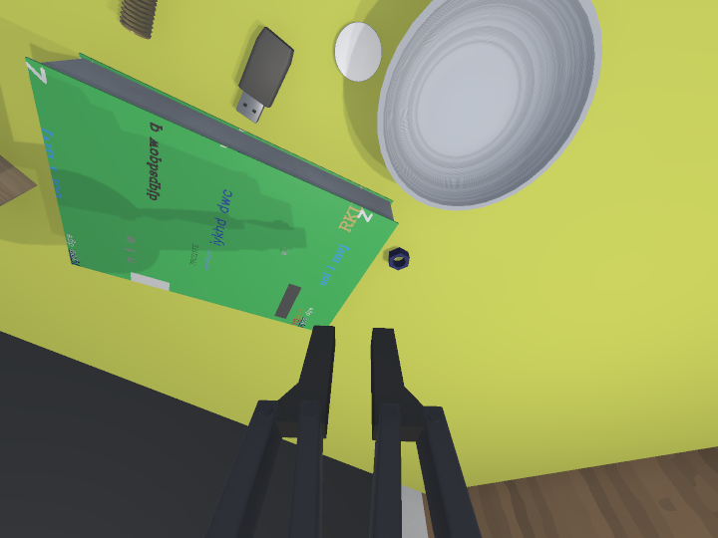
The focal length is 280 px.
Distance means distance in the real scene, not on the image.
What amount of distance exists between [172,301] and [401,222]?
22.9cm

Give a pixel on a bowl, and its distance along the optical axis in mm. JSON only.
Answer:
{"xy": [487, 97], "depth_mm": 155}

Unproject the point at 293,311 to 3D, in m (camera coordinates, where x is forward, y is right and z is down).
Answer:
(0.229, -0.054, 0.035)

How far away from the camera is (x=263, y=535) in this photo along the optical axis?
1.724 feet

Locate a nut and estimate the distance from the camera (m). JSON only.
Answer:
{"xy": [400, 262], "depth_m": 0.234}

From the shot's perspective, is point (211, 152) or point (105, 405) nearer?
point (211, 152)

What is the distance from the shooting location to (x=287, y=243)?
0.605 ft

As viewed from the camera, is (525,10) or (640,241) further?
(640,241)

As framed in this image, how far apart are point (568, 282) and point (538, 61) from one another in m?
0.20

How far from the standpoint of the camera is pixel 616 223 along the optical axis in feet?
0.71

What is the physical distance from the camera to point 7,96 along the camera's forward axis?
0.15 meters

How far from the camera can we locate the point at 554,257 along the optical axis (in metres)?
0.24

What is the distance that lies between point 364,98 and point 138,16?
0.11m

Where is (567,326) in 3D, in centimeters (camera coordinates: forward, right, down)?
(30.2, 22.9, 6.3)

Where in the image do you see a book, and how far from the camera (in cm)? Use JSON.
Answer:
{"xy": [199, 199], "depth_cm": 16.3}

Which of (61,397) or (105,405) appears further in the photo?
(105,405)

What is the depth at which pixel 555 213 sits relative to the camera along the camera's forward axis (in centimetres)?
20.9

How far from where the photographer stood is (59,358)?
40.4cm

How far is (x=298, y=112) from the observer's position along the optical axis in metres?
0.16

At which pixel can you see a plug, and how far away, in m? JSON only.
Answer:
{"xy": [263, 74], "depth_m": 0.143}

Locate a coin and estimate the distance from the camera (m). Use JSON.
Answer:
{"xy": [358, 52], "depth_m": 0.143}

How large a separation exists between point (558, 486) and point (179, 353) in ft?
2.99
